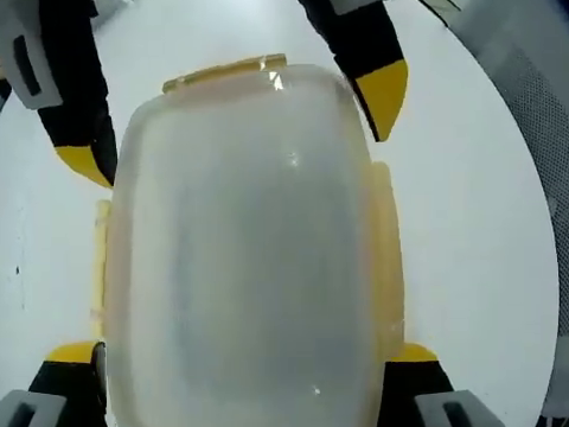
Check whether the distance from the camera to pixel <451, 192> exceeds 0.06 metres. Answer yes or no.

Yes

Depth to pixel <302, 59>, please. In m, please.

0.190

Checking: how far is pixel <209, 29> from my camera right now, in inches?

9.0

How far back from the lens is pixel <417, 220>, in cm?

14.3

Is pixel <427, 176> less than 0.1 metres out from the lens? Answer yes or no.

No

